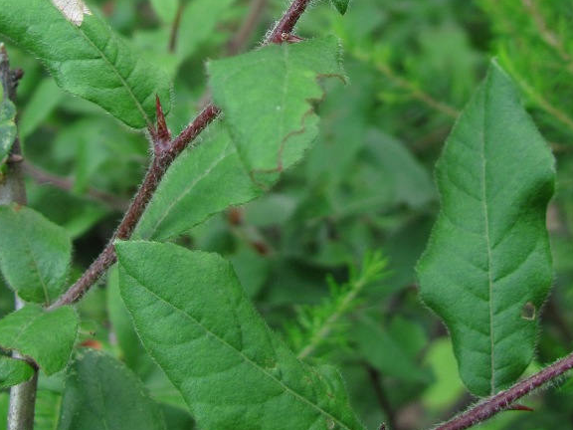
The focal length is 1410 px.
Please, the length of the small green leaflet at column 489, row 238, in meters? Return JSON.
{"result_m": 0.042}
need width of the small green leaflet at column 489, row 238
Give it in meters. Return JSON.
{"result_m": 0.015}
